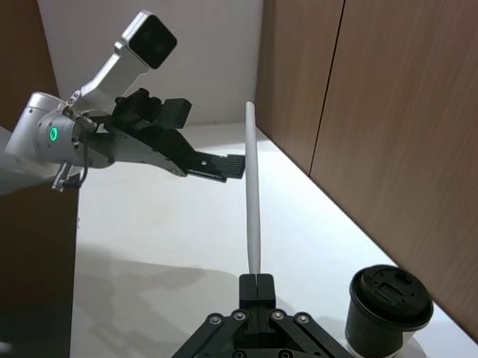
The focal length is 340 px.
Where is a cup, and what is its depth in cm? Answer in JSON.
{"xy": [391, 303], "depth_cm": 36.0}
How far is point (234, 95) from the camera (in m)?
1.021
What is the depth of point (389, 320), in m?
0.358
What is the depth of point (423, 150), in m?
0.486
